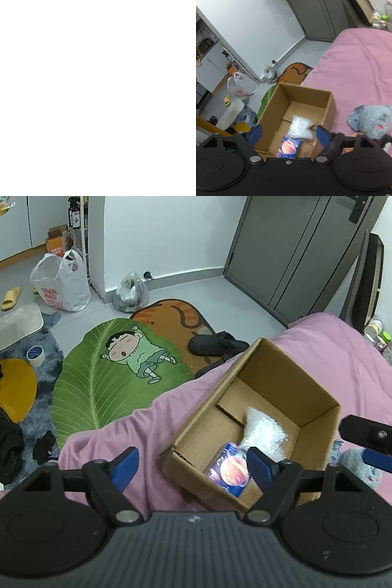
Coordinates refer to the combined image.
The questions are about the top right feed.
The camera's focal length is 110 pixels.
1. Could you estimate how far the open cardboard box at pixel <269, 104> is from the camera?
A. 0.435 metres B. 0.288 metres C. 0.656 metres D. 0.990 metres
B
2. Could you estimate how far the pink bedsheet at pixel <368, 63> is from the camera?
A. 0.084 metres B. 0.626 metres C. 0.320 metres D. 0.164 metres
C
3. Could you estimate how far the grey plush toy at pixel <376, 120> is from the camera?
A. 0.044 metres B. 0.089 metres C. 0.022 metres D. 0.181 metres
D
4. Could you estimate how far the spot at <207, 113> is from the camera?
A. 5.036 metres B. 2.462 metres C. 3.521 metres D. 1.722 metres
D
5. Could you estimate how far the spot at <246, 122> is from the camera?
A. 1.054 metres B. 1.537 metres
A
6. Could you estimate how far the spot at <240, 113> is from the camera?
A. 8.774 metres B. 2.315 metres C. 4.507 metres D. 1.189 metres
D
